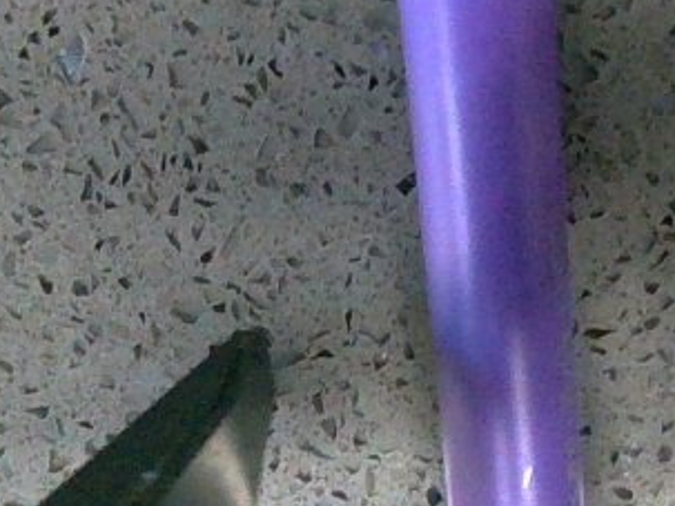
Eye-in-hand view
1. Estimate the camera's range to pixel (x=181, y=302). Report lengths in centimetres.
Somewhere near 10.6 centimetres.
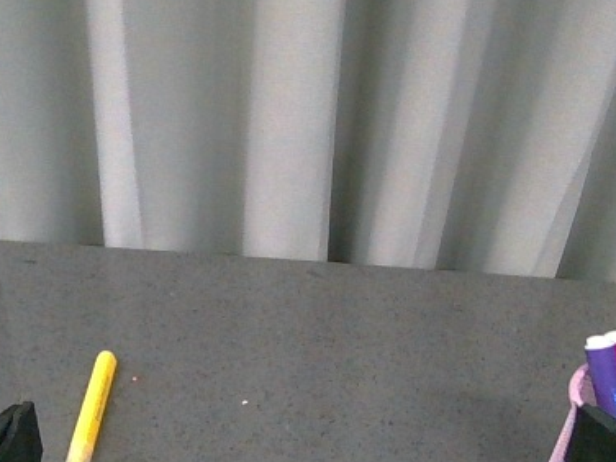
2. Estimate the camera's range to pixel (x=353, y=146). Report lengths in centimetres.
Somewhere near 66.0 centimetres.
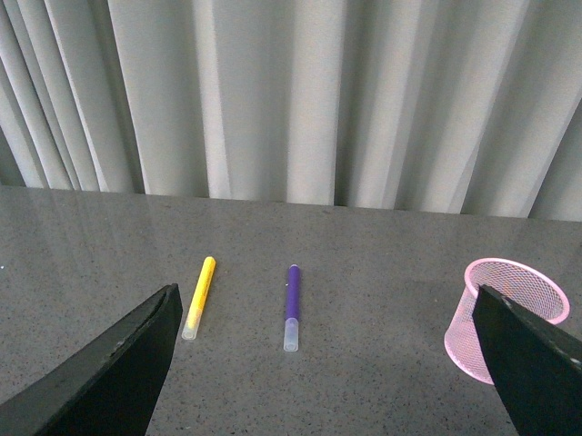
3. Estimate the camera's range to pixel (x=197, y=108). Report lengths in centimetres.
Somewhere near 62.0 centimetres.
